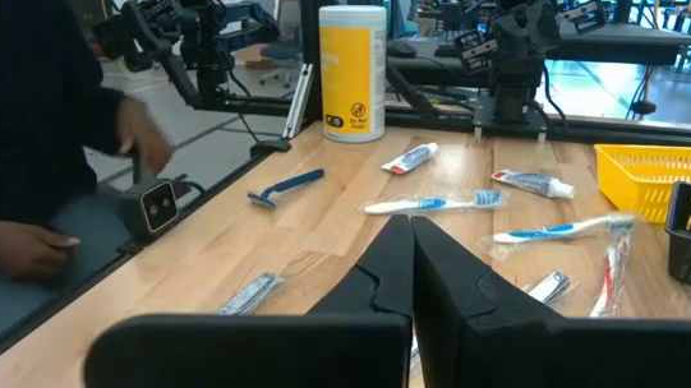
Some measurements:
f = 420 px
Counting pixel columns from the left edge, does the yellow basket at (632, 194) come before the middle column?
No.

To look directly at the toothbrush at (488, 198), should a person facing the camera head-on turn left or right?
Left.

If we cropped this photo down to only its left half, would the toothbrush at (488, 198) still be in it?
No.

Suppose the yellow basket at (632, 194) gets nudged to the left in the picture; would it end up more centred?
Yes.

